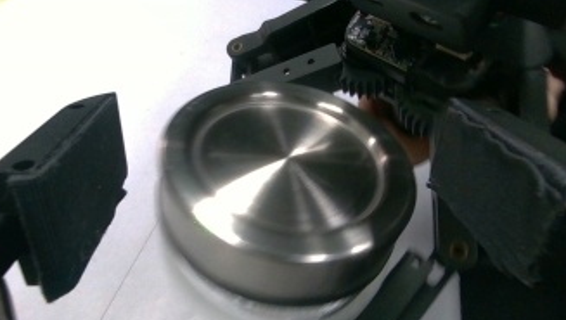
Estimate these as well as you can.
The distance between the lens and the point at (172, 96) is 13.3 inches.
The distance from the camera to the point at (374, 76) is 5.6 inches.
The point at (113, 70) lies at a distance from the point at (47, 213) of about 12.9 inches.
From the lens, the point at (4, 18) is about 15.3 inches away.
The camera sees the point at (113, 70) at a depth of 13.9 inches.
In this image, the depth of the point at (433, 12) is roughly 4.1 inches.
